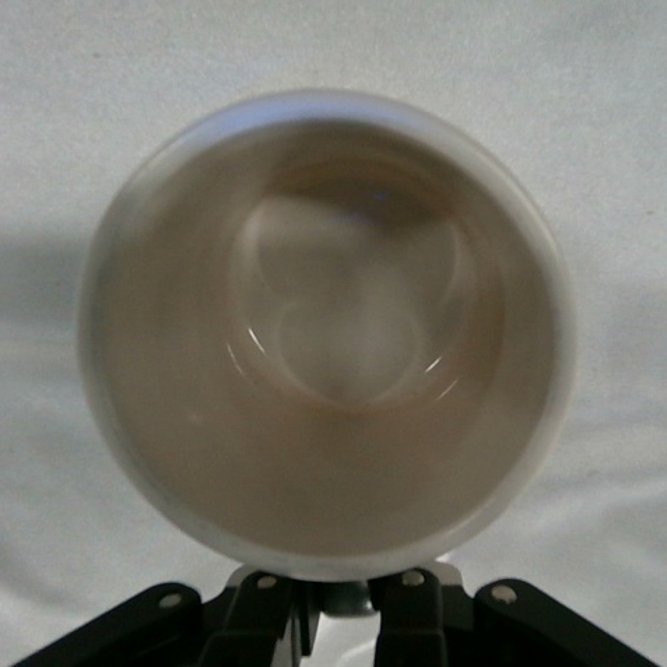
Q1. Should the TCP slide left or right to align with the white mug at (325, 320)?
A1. Left.

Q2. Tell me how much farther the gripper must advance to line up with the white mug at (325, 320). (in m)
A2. About 0.022m.

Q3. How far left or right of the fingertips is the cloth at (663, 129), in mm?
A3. Right 104mm.

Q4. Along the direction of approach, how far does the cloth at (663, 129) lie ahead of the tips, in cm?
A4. About 3.1cm.

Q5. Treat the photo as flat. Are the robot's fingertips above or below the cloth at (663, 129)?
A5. Below.

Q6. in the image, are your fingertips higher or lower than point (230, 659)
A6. Higher.

